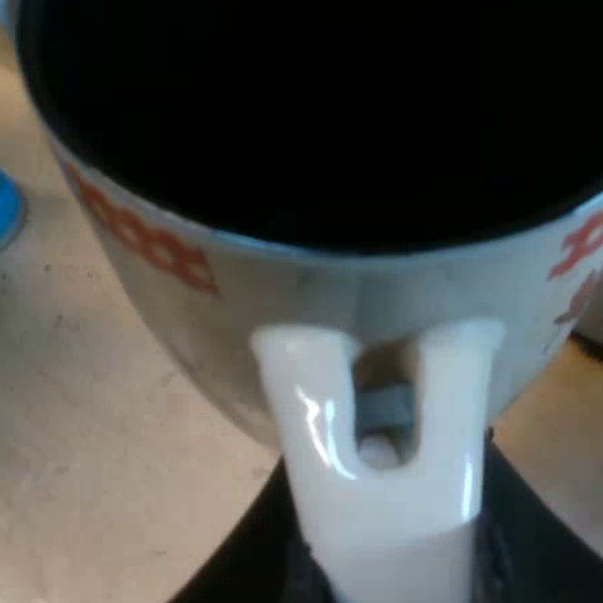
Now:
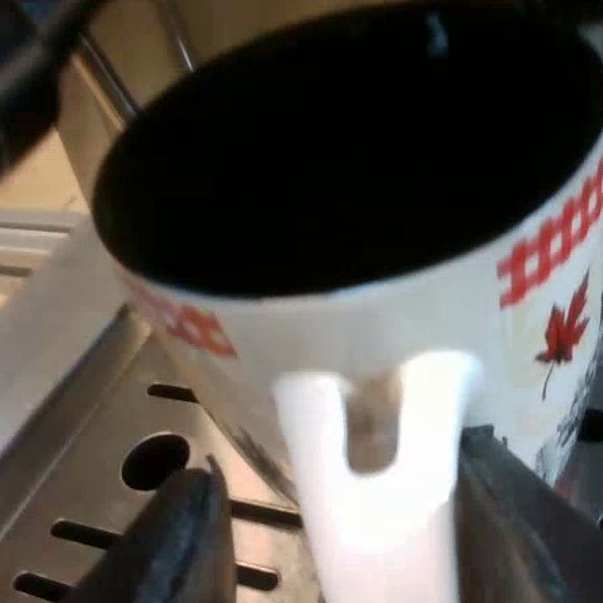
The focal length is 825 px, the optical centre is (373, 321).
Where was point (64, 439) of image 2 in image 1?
out of view
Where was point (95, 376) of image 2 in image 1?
out of view
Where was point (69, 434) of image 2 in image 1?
out of view
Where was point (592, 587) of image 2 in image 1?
on the gripper
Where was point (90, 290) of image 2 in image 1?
out of view
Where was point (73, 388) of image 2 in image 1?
out of view
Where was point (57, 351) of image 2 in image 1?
out of view
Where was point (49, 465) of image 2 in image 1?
out of view
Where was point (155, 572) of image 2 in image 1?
on the gripper
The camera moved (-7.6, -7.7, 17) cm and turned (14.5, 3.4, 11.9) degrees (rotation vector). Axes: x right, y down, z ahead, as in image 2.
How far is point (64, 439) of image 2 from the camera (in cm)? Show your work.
Match in image 1: out of view, so can't triangulate
Depth: about 25.3 cm
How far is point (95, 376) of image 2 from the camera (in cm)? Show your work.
Match in image 1: out of view, so can't triangulate
Depth: about 27.2 cm
